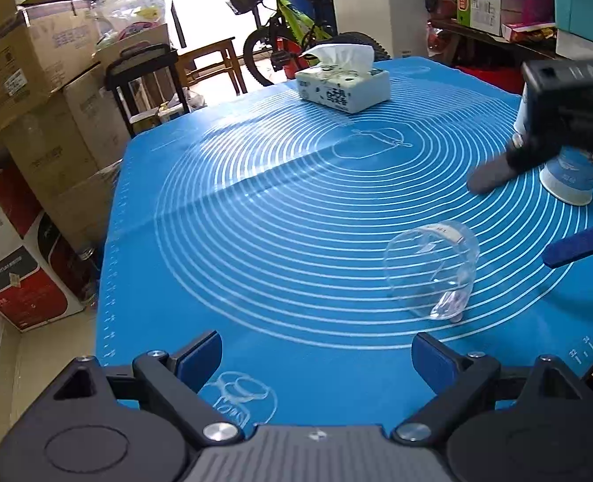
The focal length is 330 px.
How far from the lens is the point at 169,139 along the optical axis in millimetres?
533

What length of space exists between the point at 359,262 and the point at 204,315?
0.428 ft

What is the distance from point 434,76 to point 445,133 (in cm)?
26.0

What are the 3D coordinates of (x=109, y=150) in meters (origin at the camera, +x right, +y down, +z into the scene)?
(-0.513, -0.251, 0.776)

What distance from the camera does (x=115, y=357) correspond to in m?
0.234

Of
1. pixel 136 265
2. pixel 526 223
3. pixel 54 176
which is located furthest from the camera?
pixel 54 176

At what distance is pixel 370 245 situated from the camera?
10.65 inches

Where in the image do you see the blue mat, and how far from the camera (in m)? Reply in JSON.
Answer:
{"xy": [274, 216], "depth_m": 0.321}

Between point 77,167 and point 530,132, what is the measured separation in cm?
90.5

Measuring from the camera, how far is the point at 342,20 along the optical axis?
1.641 meters

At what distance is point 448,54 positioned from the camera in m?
1.120

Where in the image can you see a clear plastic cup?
(433, 273)

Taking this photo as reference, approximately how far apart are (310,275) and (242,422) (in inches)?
4.90

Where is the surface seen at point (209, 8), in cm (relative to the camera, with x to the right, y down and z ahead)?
(-80.5, -207.5, 233.4)

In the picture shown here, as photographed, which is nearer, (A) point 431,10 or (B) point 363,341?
(B) point 363,341

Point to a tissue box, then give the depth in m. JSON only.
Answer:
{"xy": [343, 85], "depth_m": 0.435}

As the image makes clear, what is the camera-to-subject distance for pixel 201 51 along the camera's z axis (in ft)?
5.462

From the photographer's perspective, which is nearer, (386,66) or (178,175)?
(178,175)

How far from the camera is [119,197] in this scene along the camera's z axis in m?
0.424

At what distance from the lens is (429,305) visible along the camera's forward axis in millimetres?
219
